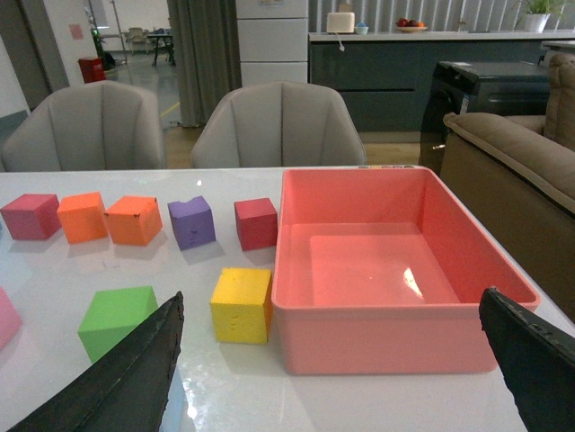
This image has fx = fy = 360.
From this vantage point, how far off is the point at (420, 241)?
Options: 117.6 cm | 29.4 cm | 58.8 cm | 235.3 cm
58.8 cm

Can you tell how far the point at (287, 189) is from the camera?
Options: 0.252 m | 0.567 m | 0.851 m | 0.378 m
0.567 m

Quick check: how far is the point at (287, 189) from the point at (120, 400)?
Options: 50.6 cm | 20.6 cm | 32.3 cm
50.6 cm

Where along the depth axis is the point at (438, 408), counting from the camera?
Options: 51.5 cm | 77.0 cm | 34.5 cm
34.5 cm

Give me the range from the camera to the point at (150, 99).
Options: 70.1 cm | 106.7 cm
106.7 cm

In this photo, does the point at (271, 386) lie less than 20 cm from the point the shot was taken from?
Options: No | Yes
No

